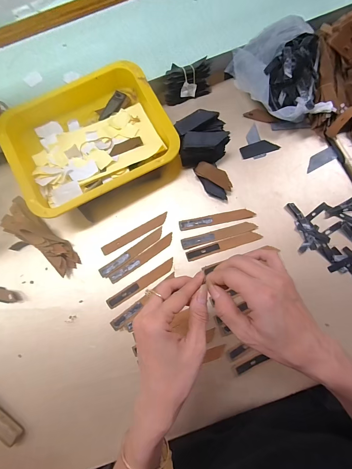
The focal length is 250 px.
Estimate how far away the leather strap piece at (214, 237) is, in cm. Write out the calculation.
Opposite edges: (181, 245), (254, 224)
Actual size ≈ 12.7 cm
Size in the image = √((254 − 181)² + (245 − 224)²) = 76 px
Depth = focal length × actual size / size in the image = 250 × 12.7 / 76 = 41.8 cm
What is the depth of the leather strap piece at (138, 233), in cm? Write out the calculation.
Opposite edges: (102, 252), (166, 217)
Actual size ≈ 12.5 cm
Size in the image = √((166 − 102)² + (252 − 217)²) = 73 px
Depth = focal length × actual size / size in the image = 250 × 12.5 / 73 = 42.8 cm
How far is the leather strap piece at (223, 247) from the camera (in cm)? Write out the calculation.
Opposite edges: (186, 258), (260, 234)
Actual size ≈ 12.7 cm
Size in the image = √((260 − 186)² + (258 − 234)²) = 78 px
Depth = focal length × actual size / size in the image = 250 × 12.7 / 78 = 40.7 cm
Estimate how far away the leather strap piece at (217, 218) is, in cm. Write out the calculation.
Opposite edges: (179, 226), (253, 212)
Actual size ≈ 12.8 cm
Size in the image = √((253 − 179)² + (226 − 212)²) = 75 px
Depth = focal length × actual size / size in the image = 250 × 12.8 / 75 = 42.7 cm
